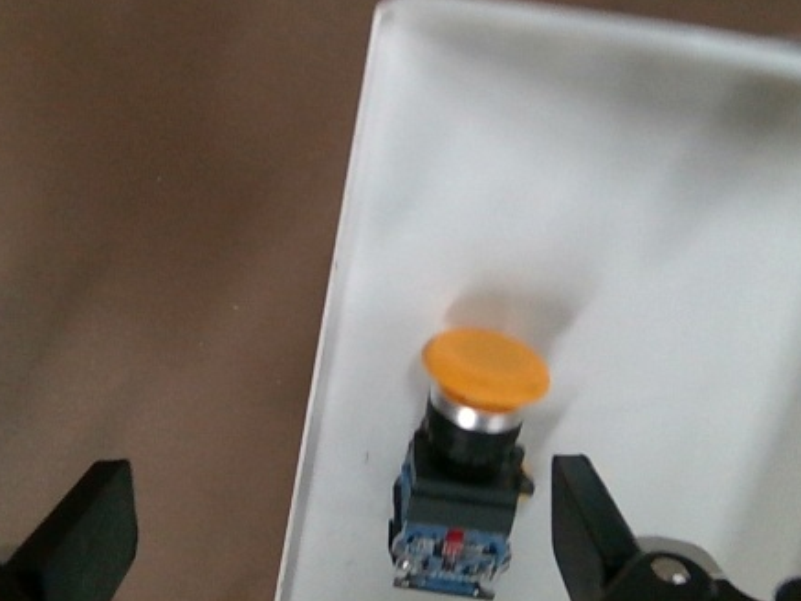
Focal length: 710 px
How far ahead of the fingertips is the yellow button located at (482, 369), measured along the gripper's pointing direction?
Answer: 0.052 meters.
